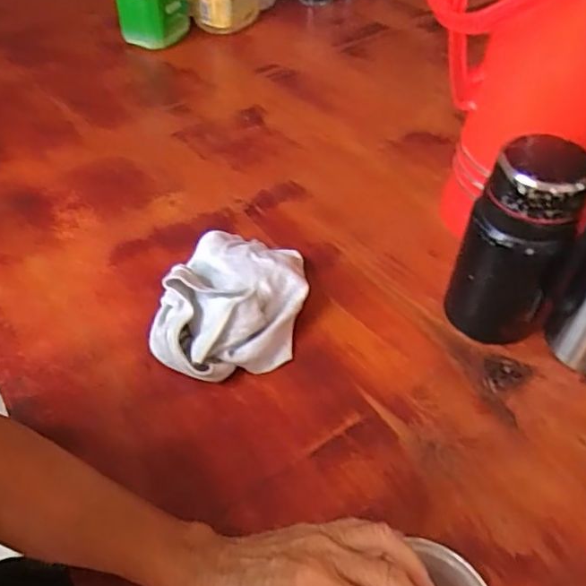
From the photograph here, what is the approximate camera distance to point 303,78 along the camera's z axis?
0.79m

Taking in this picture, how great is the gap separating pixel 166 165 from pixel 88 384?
0.921 feet

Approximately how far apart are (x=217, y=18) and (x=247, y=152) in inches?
11.57

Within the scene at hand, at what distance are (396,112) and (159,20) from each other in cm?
34.5

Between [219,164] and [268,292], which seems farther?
[219,164]

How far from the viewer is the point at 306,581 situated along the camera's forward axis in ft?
1.01

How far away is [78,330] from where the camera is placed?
0.50 m

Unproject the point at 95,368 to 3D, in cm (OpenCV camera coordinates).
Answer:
(-15.6, 6.0, 47.3)

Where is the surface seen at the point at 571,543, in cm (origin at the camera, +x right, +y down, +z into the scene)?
(17.4, 15.6, 39.4)

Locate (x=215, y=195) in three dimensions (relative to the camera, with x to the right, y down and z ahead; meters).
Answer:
(-0.080, -0.101, 0.617)

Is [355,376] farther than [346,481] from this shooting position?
Yes

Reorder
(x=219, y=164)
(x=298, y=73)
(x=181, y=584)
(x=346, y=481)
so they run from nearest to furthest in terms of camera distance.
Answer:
(x=181, y=584) < (x=346, y=481) < (x=219, y=164) < (x=298, y=73)

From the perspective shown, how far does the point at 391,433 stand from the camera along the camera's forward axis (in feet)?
1.45

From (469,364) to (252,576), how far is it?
244 mm

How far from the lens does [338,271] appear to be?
55.2 cm

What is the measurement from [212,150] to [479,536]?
0.47m

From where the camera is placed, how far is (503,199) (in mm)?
410

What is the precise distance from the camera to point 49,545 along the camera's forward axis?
0.35 metres

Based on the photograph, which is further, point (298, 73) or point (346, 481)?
point (298, 73)

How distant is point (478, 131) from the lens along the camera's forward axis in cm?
53.9

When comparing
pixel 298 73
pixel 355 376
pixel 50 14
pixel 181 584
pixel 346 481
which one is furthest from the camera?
pixel 50 14

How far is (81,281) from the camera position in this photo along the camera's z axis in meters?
0.54

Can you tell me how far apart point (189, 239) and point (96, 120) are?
24.4 cm
